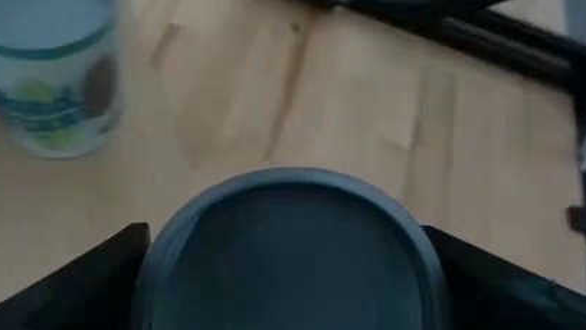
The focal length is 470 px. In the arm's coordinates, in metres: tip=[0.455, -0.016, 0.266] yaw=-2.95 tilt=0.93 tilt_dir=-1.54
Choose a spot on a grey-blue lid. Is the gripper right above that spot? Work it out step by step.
Grey-blue lid: pixel (293, 303)
Going straight down, the gripper lands at: (292, 253)
Offset right in the image ≈ -0.003 m
Offset up in the image ≈ -0.014 m
Image right, in the arm's axes = (cos(yaw), sin(yaw)) = (cos(-2.95), sin(-2.95)) = (-0.982, -0.190)
Image up, in the arm's axes = (-sin(yaw), cos(yaw)) = (0.190, -0.982)
Move = offset right × image right + offset up × image up = -0.003 × (-0.982, -0.190) + (-0.014) × (0.190, -0.982) = (0.000, 0.014) m
New position = tip + move = (0.455, -0.016) + (0.000, 0.014) = (0.455, -0.002) m
Distance to move = √(0.000² + 0.014²) = 0.014 m
Lined up (within 0.02 m)? 0.014 < 0.02, so yes
